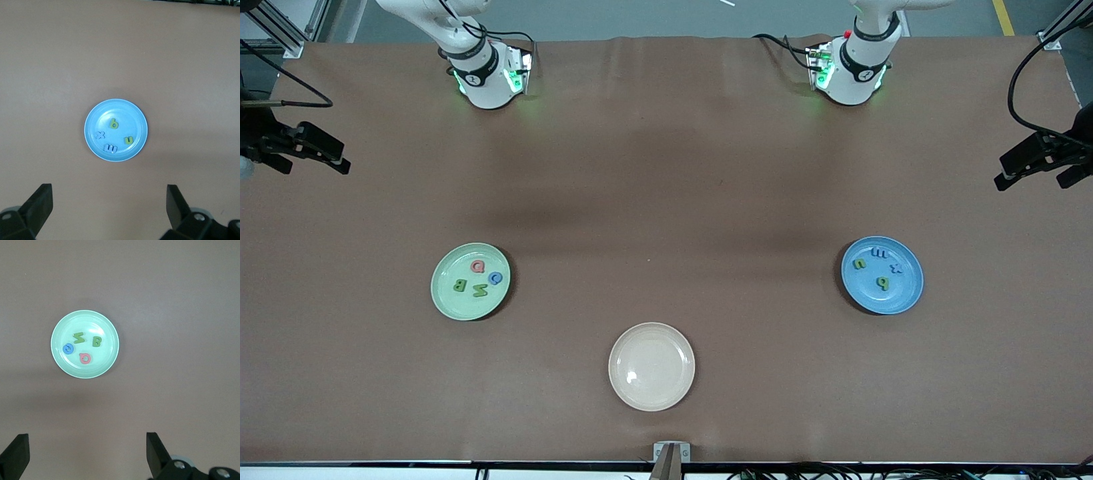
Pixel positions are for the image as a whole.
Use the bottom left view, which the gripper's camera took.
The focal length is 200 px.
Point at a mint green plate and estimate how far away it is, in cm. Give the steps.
Pixel: (58, 327)
Endpoints: (50, 344), (119, 344)
Size in pixels = 119 − 50 = 69 px
Actual size ≈ 20.0 cm
Depth = focal length × actual size ÷ size in pixels = 200 × 20.0 ÷ 69 = 58.0 cm
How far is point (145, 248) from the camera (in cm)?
56.1
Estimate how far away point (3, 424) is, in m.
0.64
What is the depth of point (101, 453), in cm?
64.5
